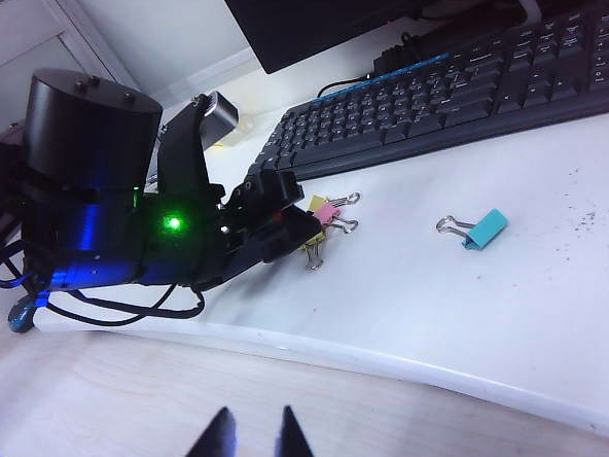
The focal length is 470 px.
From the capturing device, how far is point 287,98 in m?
0.74

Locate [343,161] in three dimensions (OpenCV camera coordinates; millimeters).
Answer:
(38, -66, 455)

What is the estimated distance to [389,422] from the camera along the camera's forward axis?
0.931 ft

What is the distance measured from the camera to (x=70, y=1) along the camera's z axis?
0.83 m

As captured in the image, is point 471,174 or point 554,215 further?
point 471,174

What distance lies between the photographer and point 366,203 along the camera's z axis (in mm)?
398

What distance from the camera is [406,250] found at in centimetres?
32.2

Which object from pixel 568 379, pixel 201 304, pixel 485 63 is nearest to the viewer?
pixel 568 379

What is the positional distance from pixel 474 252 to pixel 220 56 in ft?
2.02

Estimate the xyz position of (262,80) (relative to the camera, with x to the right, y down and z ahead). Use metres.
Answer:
(-0.066, -0.233, 0.739)

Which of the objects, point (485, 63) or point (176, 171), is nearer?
point (176, 171)

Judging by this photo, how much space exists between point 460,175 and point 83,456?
38.2cm

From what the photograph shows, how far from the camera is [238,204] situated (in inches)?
12.40

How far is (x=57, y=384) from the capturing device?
1.676ft

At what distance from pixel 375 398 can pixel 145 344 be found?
27.9 cm

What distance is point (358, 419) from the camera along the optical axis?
0.966 feet

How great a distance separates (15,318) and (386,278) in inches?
23.88

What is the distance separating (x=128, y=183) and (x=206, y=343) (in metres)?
0.21

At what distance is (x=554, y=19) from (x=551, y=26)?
0.01 meters

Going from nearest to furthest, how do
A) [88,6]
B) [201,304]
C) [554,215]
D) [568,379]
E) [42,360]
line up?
[568,379] → [554,215] → [201,304] → [42,360] → [88,6]

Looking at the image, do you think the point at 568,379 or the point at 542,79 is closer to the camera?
the point at 568,379

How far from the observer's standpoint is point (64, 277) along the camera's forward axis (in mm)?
241

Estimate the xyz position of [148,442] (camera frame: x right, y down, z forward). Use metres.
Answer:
(-0.122, 0.168, 0.368)
